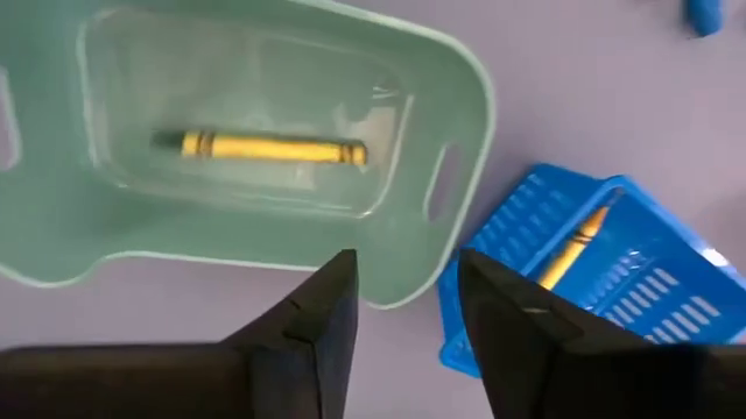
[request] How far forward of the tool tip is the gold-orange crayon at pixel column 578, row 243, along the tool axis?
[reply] 97 mm
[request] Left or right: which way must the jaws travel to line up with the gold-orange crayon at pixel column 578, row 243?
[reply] right
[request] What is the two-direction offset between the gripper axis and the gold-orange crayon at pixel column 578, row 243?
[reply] 105 mm to the right and 38 mm down
